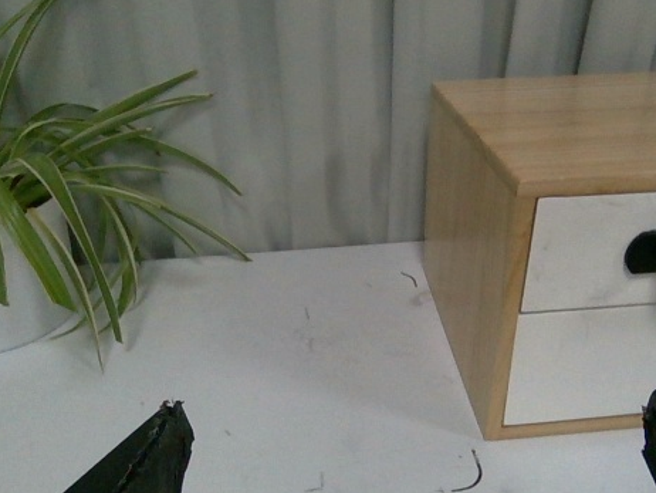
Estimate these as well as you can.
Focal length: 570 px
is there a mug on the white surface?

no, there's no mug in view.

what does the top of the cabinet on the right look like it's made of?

it looks like light-coloured wood.

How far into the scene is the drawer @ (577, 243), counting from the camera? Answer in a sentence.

I'd say 0.330 m.

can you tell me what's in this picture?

a leafy green potted plant on the left and a small wooden cabinet with white drawer fronts on the right sit on a marked white surface in front of a pale grey curtain, with black gripper tips poking in at the bottom.

